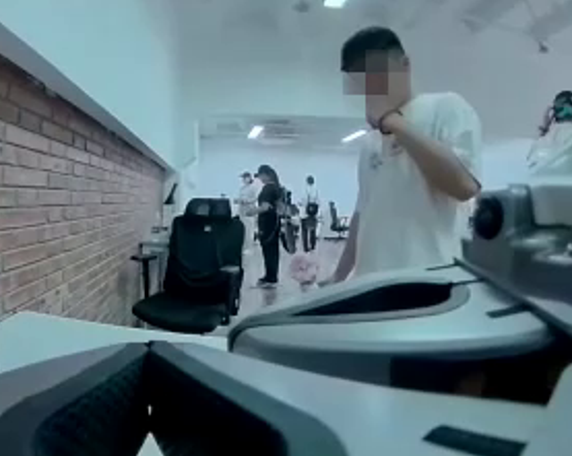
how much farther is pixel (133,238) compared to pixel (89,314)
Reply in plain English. Estimated 721 millimeters.
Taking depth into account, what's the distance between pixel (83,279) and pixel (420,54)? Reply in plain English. Estimated: 4118 millimeters.
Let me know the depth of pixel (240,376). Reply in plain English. Close to 84 millimeters.
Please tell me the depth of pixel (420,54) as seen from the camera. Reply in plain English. Pixel (420,54) sits about 3549 millimeters away.
